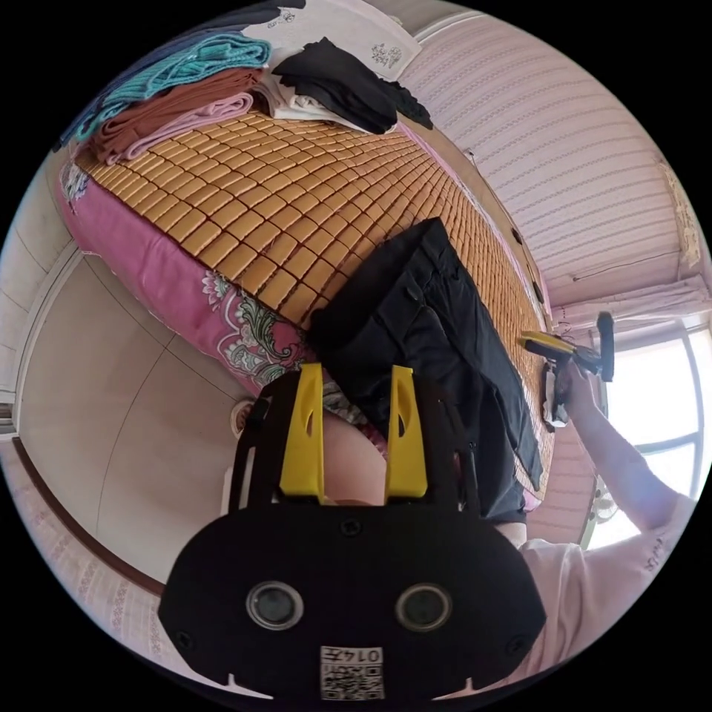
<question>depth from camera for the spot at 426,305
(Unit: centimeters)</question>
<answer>25.7</answer>
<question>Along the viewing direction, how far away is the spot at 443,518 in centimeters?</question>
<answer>4.7</answer>
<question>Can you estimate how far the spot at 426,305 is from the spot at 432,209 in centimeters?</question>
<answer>30.0</answer>
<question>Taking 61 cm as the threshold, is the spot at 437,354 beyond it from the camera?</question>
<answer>no</answer>
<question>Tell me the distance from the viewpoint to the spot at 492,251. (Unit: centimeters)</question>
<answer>57.1</answer>
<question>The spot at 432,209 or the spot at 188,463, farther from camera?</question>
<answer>spot at 188,463</answer>
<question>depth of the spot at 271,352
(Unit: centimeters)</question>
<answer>18.5</answer>
